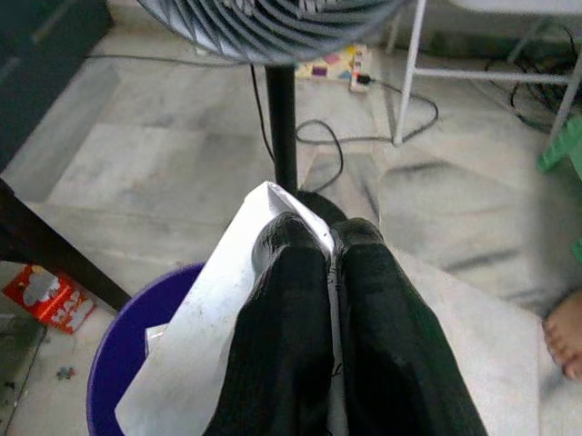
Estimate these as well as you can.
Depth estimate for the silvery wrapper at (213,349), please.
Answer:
8.7 cm.
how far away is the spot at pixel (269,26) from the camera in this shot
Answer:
30.2 cm.
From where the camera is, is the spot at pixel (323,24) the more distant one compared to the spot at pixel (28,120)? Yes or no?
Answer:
No.
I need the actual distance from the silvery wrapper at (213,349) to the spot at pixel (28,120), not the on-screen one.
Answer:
114.8 cm.
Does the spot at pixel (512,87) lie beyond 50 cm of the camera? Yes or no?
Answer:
Yes.
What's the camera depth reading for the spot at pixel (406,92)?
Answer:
89.4 cm.
